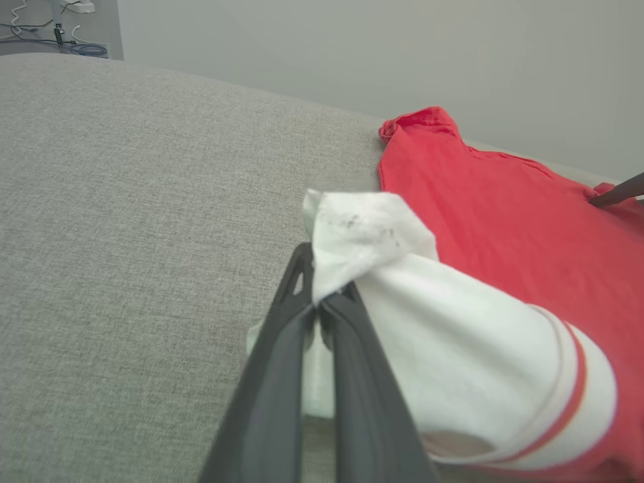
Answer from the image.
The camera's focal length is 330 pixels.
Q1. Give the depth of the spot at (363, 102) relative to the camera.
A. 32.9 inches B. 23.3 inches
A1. B

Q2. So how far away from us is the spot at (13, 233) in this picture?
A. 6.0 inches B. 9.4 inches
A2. A

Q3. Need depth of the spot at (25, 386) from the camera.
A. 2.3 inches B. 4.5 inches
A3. B

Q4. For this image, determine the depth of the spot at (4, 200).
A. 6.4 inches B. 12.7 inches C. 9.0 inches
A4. A

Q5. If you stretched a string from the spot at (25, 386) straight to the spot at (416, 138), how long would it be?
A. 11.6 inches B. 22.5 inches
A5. A

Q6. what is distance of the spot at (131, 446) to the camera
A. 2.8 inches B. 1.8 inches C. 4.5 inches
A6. C

